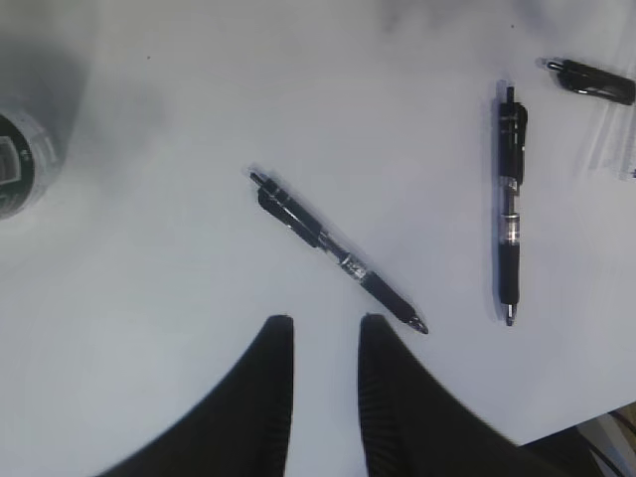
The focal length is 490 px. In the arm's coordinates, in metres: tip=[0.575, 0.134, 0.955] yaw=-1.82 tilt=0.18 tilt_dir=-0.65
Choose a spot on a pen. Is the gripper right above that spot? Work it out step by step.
Pen: pixel (274, 199)
Where the gripper would land: (302, 218)
Gap right in the image ≈ -0.017 m
Gap up in the image ≈ 0.011 m
Image right, in the arm's axes = (cos(yaw), sin(yaw)) = (cos(-1.82), sin(-1.82)) = (-0.247, -0.969)
Image up, in the arm's axes = (-sin(yaw), cos(yaw)) = (0.969, -0.247)
Move = gap right × image right + gap up × image up = -0.017 × (-0.247, -0.969) + 0.011 × (0.969, -0.247) = (0.015, 0.014) m
Goal = tip + move = (0.575, 0.134) + (0.015, 0.014) = (0.590, 0.148) m
Distance to move = √(0.015² + 0.014²) = 0.021 m
Lined up (within 0.02 m)? 0.021 ≥ 0.02, so no
